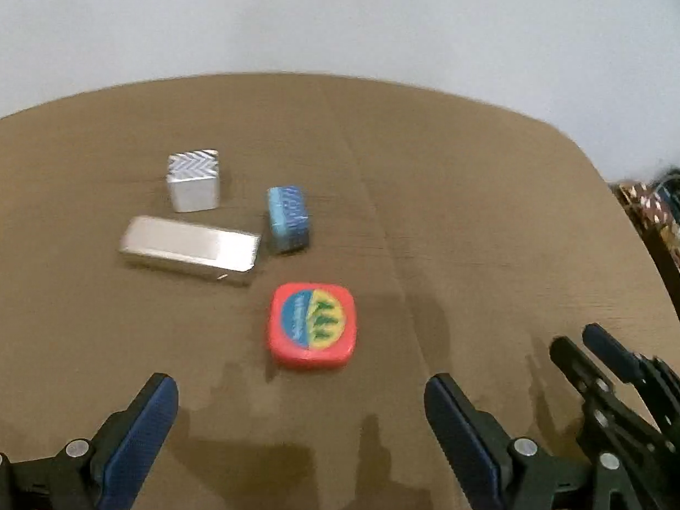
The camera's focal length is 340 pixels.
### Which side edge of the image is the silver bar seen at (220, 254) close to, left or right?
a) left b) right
a) left

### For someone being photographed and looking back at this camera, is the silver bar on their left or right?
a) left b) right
b) right

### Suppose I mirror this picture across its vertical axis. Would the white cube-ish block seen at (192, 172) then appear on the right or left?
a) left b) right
b) right

